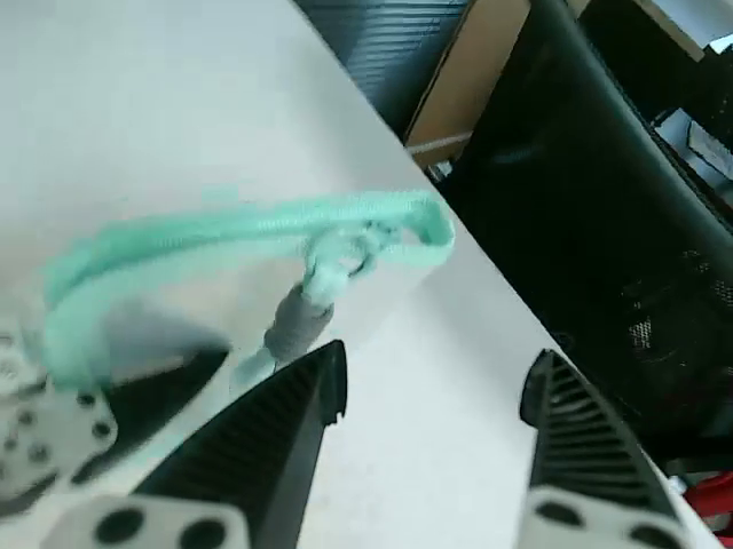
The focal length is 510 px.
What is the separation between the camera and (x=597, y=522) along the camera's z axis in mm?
78

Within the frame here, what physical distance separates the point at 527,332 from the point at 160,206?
323mm

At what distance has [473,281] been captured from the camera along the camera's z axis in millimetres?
471

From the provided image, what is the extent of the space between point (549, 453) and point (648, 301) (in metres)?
0.440

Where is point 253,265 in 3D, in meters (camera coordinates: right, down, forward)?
(-0.092, -0.007, 0.380)

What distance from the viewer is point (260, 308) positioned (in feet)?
1.201

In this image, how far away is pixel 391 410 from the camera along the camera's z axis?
1.218 ft

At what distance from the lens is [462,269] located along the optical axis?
0.473 meters

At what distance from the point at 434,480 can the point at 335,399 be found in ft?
0.863

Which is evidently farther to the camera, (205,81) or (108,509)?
(205,81)

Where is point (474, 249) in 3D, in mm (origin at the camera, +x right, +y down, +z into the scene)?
(92, -24, 493)

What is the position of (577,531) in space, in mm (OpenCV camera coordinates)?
(29, 38, 76)

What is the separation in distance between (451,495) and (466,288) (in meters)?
0.177

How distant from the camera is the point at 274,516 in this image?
8.2 cm

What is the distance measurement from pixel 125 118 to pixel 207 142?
2.40 inches

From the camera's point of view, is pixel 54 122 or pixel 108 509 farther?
pixel 54 122

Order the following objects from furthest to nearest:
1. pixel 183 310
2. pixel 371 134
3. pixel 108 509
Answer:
1. pixel 371 134
2. pixel 183 310
3. pixel 108 509

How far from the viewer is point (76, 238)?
1.094 ft

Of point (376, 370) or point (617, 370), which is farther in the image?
point (617, 370)

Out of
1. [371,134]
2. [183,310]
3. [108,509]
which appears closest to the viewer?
[108,509]

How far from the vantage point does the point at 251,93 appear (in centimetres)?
46.8

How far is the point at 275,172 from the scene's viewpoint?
1.423 feet

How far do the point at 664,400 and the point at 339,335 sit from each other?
1.134 feet
